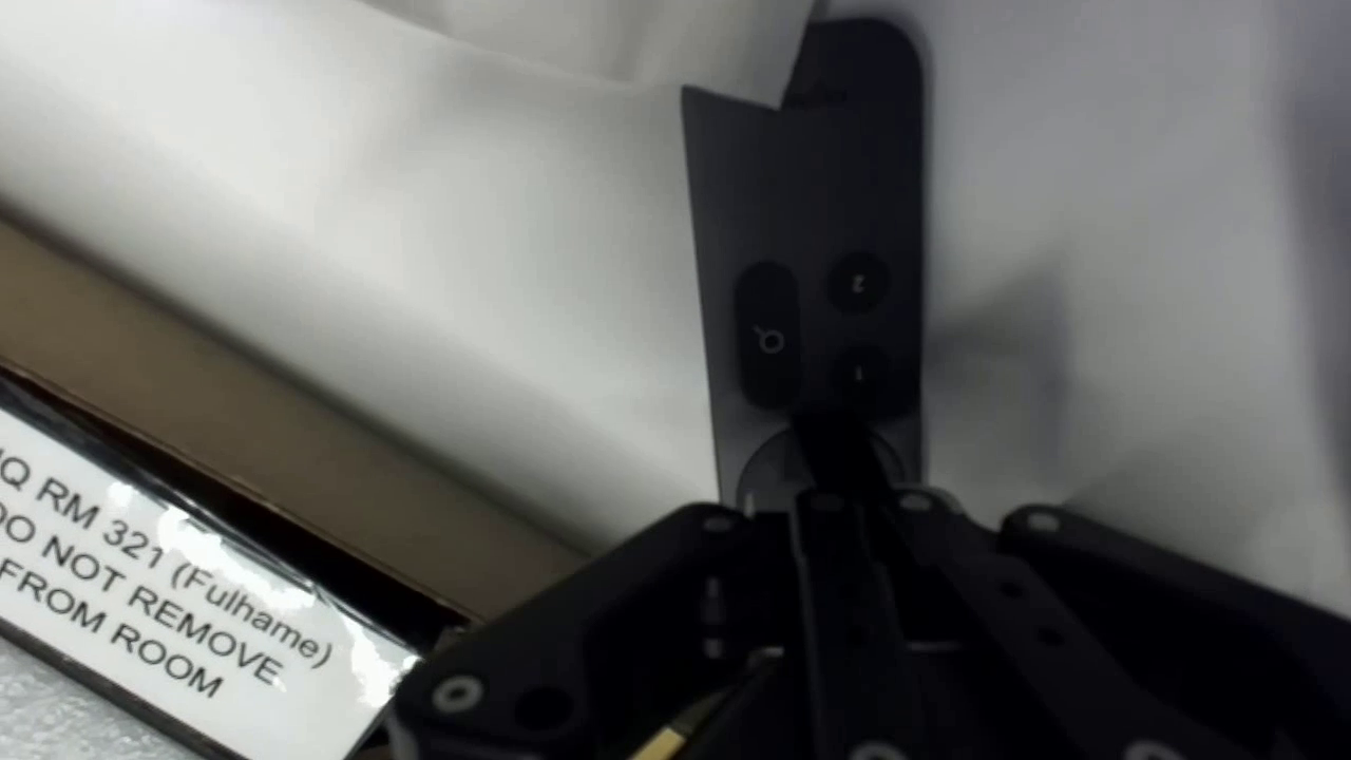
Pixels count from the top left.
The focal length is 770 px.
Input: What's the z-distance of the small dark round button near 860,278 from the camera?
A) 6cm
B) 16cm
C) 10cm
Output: B) 16cm
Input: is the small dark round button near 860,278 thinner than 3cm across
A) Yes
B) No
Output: A) Yes
